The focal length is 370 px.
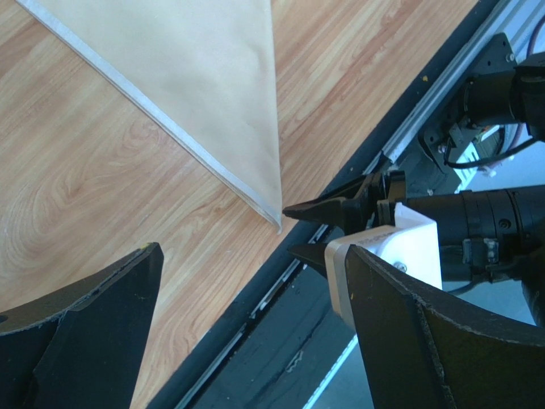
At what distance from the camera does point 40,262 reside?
268 mm

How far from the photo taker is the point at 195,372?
13.85 inches

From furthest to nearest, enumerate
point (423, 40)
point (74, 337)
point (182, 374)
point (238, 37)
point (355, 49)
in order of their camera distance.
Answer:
point (423, 40) > point (355, 49) > point (182, 374) > point (238, 37) > point (74, 337)

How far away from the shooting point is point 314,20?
1.182ft

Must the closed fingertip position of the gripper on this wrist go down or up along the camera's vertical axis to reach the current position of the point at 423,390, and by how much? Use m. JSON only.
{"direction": "down", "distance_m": 0.020}

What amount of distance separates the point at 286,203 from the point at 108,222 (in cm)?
16.8

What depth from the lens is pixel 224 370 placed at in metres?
0.358

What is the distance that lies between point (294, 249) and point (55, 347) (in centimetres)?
26.9

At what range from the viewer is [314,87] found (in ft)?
1.212

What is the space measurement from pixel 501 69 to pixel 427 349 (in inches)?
21.07

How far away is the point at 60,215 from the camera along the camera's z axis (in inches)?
10.65

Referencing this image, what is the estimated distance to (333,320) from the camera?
1.355 ft

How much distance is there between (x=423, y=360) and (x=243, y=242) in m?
0.277

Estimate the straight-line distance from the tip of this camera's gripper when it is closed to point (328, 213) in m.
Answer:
0.123

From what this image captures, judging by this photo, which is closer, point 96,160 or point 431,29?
point 96,160

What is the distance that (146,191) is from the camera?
301mm

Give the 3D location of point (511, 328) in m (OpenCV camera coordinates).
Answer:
(0.046, 0.024, 0.072)

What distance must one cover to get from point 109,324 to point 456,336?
3.17 inches

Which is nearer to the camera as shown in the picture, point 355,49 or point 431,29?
point 355,49

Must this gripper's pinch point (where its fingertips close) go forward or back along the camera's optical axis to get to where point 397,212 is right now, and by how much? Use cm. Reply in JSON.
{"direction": "forward", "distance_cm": 5.7}

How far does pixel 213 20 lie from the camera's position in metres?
0.310

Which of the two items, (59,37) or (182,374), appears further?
(182,374)

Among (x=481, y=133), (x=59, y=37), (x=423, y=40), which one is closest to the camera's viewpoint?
(x=59, y=37)

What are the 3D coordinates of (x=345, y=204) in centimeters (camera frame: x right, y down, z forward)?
(4.3, 0.0, 22.0)

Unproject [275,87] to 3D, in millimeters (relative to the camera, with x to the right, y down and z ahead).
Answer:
(2, -109, 346)

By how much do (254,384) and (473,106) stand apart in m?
0.408

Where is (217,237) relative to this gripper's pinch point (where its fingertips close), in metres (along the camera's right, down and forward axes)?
(-0.043, 0.010, 0.189)
